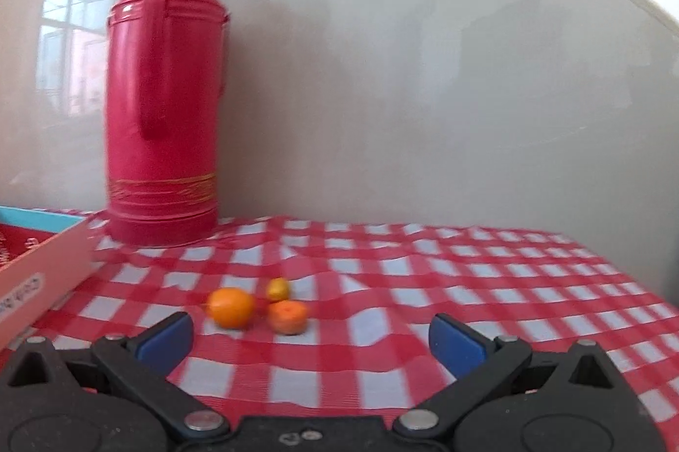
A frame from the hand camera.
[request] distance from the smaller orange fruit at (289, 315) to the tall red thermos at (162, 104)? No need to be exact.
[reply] It comes to 26 centimeters.
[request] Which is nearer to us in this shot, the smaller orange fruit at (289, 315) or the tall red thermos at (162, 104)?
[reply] It looks like the smaller orange fruit is nearer.
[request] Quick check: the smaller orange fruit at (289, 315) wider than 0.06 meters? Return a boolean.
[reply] False
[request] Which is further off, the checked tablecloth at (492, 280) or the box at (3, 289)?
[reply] That's the checked tablecloth.
